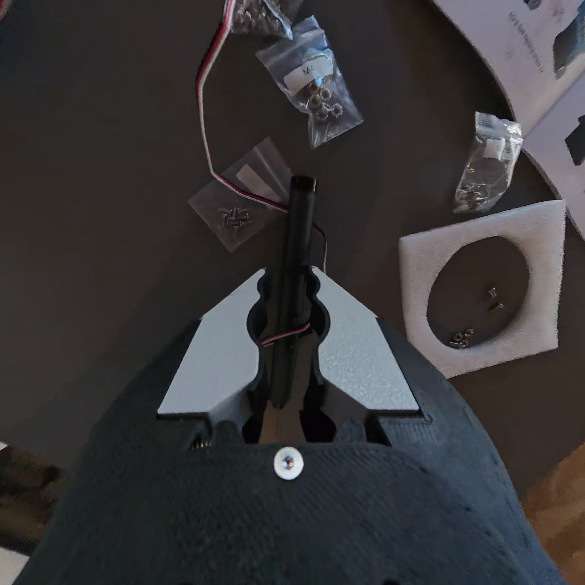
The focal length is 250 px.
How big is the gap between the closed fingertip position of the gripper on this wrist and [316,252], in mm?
29

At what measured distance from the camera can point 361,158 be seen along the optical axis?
0.521 feet

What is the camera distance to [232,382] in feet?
0.233

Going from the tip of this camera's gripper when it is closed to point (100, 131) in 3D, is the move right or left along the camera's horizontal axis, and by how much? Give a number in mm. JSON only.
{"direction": "left", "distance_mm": 106}

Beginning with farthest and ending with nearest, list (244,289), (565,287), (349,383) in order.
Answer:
(565,287)
(244,289)
(349,383)

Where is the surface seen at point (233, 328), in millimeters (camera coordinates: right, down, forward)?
(-22, 13, 91)

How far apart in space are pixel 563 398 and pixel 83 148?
42.9 cm

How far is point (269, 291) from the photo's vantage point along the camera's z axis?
0.133 m

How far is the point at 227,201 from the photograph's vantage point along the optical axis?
15.5cm

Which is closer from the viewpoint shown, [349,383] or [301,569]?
[301,569]

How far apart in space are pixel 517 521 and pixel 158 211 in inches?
7.40

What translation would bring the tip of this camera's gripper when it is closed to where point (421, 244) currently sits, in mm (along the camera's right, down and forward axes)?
(89, -19, 12)

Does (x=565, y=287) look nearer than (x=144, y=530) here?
No

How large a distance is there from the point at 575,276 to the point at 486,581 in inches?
10.54

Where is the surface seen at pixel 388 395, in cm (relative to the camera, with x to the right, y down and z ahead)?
(2.6, 2.8, 6.8)

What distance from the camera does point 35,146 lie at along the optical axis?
136 mm

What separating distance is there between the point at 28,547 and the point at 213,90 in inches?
96.35

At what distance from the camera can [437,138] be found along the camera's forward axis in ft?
0.529

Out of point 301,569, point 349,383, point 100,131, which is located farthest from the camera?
point 100,131

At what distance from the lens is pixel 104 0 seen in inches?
4.91

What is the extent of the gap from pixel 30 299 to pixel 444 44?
299 millimetres

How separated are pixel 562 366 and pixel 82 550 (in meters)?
0.337

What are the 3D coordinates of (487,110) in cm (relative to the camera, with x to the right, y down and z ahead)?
(12.8, -11.9, 16.1)

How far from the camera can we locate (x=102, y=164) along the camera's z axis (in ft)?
0.465

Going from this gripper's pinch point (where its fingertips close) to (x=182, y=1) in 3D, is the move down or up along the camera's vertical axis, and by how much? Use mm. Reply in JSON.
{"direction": "up", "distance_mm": 139}

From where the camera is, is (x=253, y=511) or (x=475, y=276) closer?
(x=253, y=511)

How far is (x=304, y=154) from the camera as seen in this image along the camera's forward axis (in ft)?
0.505
